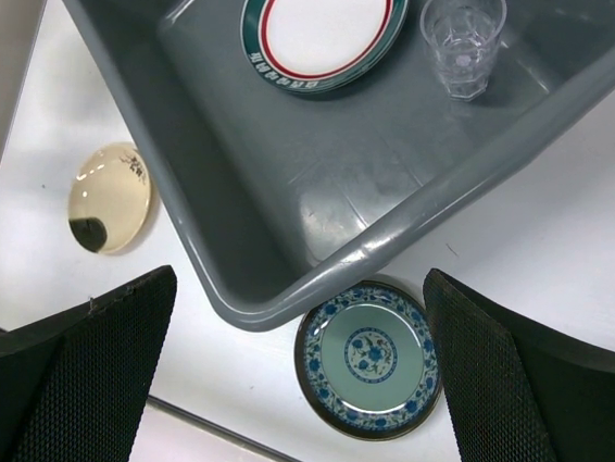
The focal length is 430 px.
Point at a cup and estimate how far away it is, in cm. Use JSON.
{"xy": [463, 16], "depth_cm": 35.6}
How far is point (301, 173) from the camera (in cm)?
48.3
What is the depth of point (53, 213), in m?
0.639
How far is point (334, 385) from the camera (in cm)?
43.2
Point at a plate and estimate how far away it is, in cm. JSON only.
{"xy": [321, 22], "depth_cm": 48.9}
